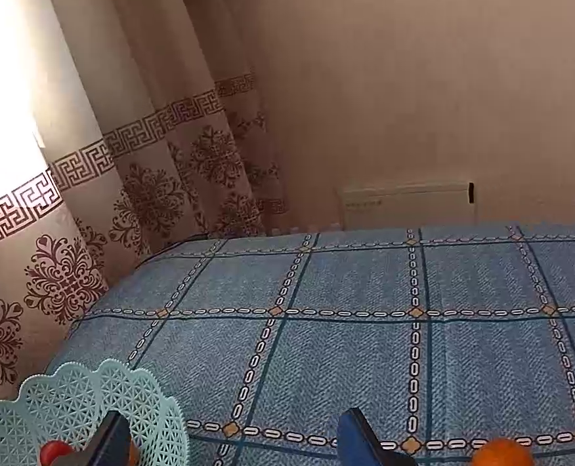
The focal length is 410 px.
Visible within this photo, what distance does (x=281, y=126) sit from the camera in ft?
4.002

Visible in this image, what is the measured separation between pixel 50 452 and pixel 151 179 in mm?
520

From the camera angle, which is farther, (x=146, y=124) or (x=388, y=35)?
(x=388, y=35)

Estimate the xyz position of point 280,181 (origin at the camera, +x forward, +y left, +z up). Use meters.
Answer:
(1.266, 0.019, 0.163)

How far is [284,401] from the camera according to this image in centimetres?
27.9

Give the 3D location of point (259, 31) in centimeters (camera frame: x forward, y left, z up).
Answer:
(108.6, 6.1, 60.0)

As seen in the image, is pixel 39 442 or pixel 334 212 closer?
pixel 39 442

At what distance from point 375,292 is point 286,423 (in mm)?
165

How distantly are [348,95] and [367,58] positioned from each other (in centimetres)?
12.7

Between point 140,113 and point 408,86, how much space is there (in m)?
0.762

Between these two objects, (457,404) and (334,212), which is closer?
(457,404)

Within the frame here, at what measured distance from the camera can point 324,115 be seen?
117.6cm

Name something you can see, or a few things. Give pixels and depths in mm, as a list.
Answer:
- bed (432, 352): 294 mm

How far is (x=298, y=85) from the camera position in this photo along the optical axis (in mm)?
1146

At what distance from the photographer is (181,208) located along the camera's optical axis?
72.4cm

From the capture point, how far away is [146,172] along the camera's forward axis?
0.672 m

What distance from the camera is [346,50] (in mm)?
1067

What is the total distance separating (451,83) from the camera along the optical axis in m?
1.038
